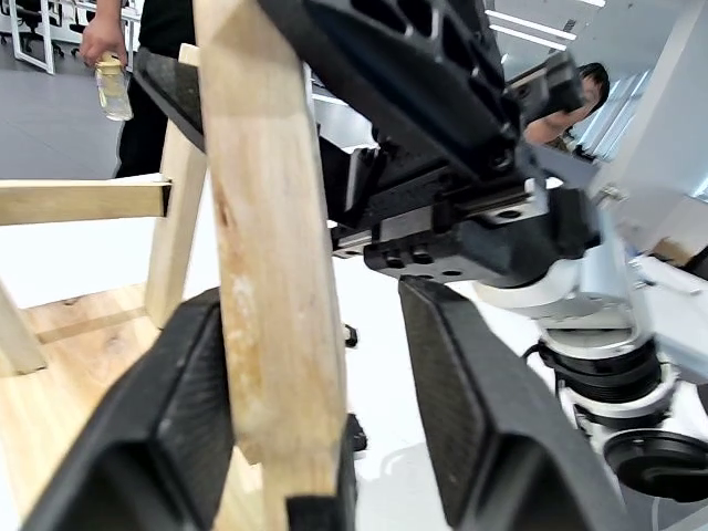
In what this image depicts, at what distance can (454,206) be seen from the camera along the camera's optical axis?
4.49 inches

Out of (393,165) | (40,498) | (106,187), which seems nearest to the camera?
(40,498)

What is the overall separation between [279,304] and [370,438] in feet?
0.85

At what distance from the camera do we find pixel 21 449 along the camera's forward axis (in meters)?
0.20

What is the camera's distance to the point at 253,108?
0.07 metres

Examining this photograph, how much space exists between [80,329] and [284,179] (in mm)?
305

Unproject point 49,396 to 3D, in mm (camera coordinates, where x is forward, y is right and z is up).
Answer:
(227, -209, -78)

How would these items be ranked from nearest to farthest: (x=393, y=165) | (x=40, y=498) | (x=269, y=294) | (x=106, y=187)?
1. (x=40, y=498)
2. (x=269, y=294)
3. (x=393, y=165)
4. (x=106, y=187)

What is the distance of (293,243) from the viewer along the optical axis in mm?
66

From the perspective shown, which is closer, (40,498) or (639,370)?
(40,498)

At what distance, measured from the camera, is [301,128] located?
0.07 meters

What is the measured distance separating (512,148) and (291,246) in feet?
0.23

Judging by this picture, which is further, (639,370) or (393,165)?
(639,370)

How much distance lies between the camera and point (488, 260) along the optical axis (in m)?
0.13

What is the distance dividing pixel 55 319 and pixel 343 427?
0.33 m

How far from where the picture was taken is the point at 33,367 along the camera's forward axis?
0.24 meters

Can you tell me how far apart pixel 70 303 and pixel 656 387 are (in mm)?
476

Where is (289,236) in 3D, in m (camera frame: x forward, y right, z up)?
(0.066, -0.013, 0.009)

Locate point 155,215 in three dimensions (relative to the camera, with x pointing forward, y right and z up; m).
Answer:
(0.242, -0.143, 0.048)

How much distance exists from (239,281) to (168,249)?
0.23 m

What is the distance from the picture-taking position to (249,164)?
0.07 metres

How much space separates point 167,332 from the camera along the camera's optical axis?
0.06 metres

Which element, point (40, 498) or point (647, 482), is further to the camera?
point (647, 482)
